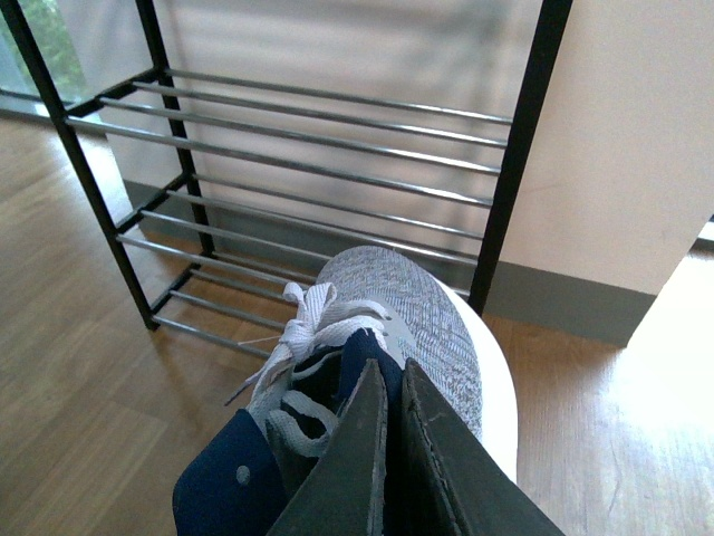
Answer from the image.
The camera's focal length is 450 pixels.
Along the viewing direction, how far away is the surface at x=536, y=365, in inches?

Somewhere near 28.3 inches.

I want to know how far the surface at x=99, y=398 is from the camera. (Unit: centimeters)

Depth: 70.5 centimeters.

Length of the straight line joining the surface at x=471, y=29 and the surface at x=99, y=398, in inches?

The distance is about 29.6 inches.

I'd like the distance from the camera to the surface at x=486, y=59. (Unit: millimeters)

It's roughly 524 millimeters from the lens.

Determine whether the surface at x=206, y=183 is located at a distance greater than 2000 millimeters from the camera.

no

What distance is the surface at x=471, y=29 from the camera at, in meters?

I'd say 0.512 meters.

